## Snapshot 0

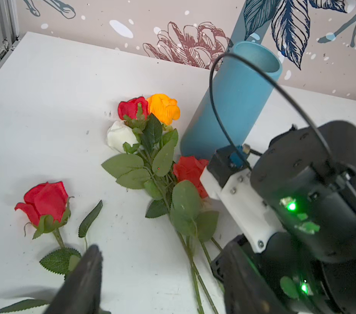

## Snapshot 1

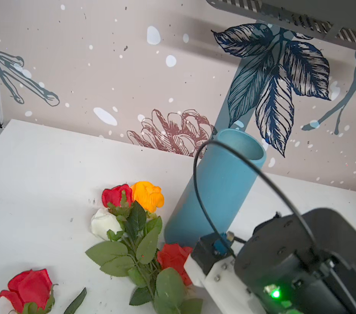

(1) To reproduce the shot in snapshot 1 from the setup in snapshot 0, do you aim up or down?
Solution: up
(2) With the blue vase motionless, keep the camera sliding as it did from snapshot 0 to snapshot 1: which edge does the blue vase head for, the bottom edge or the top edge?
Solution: the bottom edge
